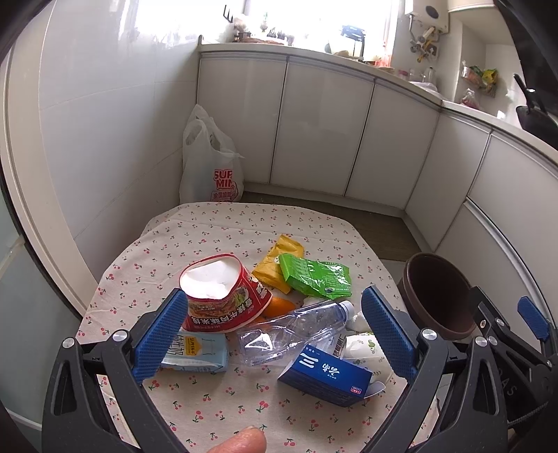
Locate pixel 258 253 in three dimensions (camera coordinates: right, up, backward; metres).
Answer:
(-0.034, -0.046, -0.438)

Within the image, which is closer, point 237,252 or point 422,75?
point 237,252

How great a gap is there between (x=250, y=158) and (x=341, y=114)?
1.572 feet

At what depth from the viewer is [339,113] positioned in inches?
32.62

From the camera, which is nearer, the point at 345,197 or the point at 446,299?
the point at 446,299

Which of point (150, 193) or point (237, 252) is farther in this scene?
point (150, 193)

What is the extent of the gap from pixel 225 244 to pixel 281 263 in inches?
5.45

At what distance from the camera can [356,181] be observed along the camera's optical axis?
40.71 inches

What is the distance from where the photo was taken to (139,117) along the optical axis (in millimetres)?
484

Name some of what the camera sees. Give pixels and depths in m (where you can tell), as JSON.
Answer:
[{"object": "red noodle cup", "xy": [223, 296], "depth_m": 0.237}, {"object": "cherry-print cloth", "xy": [216, 394], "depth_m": 0.215}, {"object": "blue box", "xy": [324, 376], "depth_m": 0.207}, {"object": "white supermarket bag", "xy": [209, 164], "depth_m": 0.807}, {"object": "light-blue milk carton", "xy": [195, 352], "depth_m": 0.236}, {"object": "clear plastic bottle", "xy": [293, 329]}]

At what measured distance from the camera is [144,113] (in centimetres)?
50.0

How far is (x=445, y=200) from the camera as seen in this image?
74.5 centimetres

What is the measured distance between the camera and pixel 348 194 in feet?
3.562

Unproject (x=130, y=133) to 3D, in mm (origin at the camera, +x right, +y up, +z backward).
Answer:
(-415, 279, -470)

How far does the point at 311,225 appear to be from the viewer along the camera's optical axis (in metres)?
0.539

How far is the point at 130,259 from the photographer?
357 mm

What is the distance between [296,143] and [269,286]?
764mm

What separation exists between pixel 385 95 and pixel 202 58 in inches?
33.27
